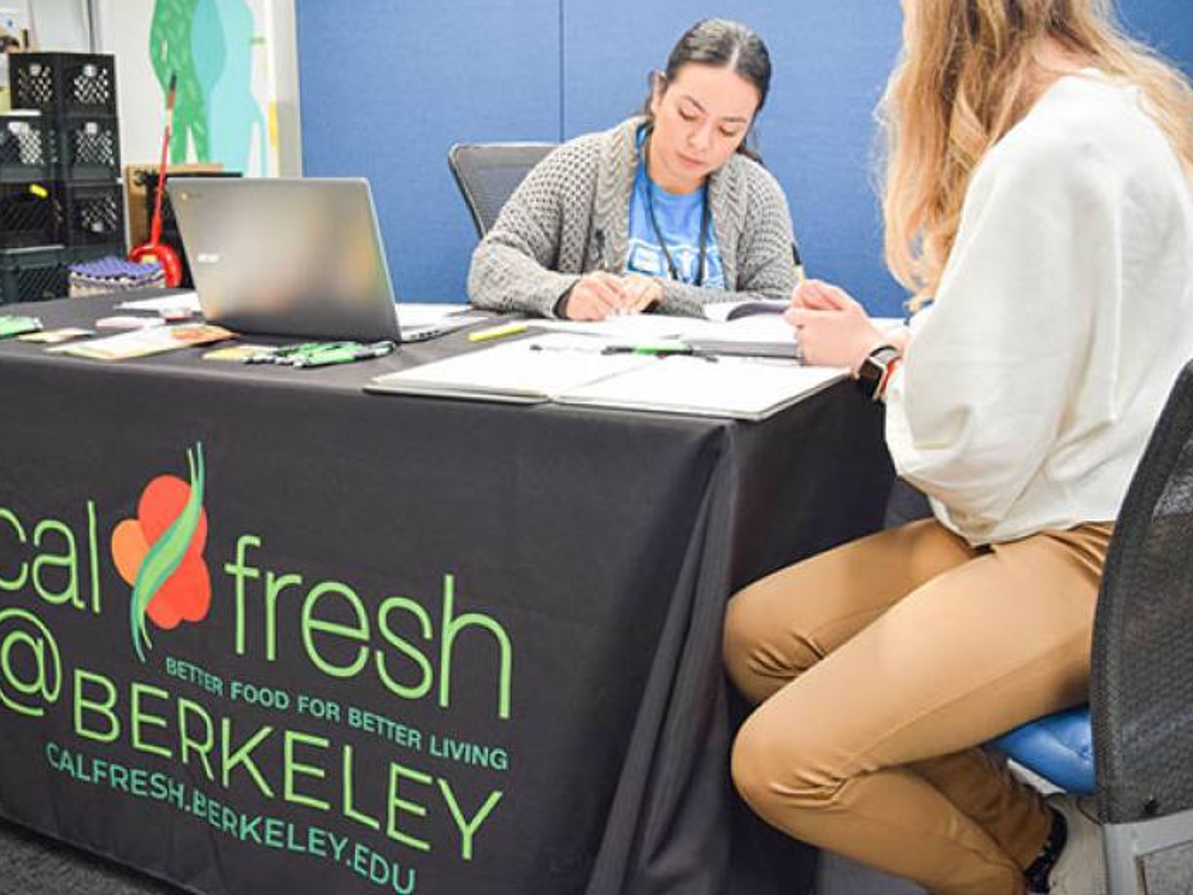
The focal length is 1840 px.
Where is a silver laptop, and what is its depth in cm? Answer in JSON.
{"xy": [292, 257], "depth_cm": 204.9}
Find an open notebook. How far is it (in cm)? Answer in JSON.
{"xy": [611, 380], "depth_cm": 179.3}
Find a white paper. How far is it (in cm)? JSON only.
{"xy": [704, 387], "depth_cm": 176.6}
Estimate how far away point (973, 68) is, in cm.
171.5
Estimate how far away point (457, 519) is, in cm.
176.2
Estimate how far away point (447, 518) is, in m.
1.767
